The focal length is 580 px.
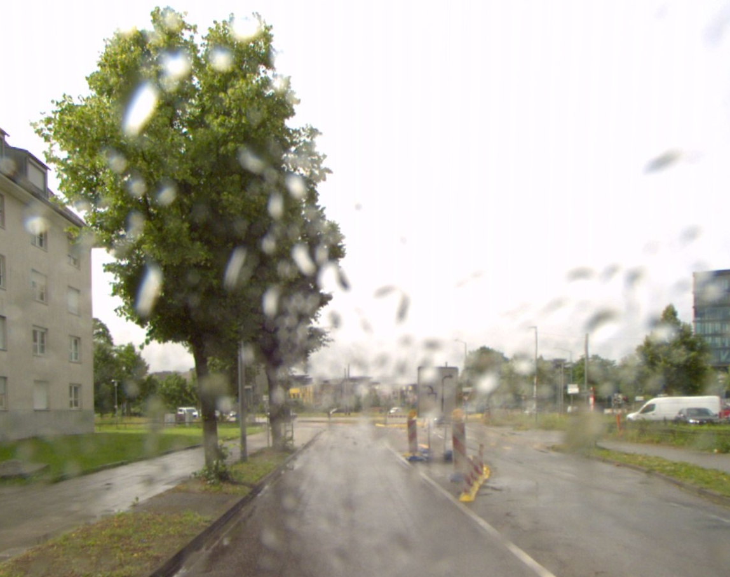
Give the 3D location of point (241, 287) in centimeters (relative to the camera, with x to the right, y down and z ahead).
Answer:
(-234, 3, 1094)

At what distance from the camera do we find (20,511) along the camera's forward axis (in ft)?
27.4

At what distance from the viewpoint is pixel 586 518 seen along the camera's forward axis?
329 inches

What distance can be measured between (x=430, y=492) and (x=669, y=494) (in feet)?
15.4

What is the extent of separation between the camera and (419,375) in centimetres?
1785

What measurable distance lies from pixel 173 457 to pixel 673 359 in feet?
237

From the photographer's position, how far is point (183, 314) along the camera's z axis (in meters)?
10.3

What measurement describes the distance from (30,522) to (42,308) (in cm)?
2414

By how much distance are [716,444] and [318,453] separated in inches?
532

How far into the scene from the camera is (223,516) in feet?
26.9

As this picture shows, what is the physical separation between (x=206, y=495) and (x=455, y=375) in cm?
977

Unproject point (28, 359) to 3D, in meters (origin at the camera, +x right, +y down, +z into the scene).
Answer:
(-16.08, 3.34, 26.89)

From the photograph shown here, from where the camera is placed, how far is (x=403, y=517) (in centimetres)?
844

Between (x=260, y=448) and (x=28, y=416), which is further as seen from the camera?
(x=28, y=416)

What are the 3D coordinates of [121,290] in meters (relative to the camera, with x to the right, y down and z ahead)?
(-3.89, 0.07, 9.27)

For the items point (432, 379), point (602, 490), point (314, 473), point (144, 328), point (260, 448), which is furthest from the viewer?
point (260, 448)

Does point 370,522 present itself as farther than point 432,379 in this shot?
No

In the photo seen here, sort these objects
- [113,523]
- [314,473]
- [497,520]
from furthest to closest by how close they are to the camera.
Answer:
[314,473], [497,520], [113,523]

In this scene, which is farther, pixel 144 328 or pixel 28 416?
pixel 28 416

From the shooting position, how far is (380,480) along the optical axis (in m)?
13.2

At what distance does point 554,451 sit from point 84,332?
26.6 metres

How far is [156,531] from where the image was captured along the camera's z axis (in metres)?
6.95

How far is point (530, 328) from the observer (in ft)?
134
